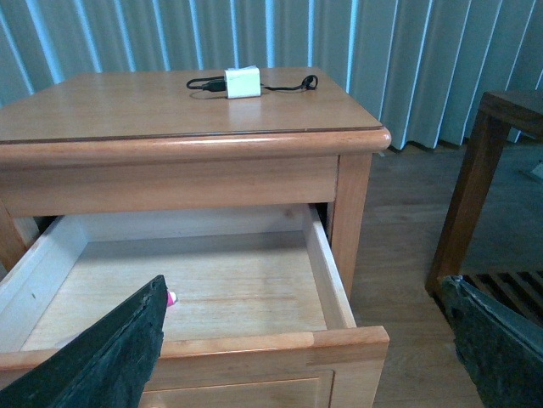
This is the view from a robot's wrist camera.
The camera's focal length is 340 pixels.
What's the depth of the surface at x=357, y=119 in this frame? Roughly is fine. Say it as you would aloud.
Thirty-nine centimetres
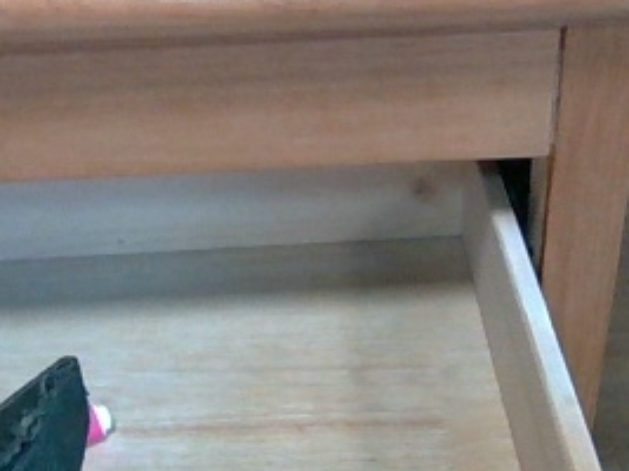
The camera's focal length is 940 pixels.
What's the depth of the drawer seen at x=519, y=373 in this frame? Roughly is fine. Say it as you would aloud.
Thirty-nine centimetres
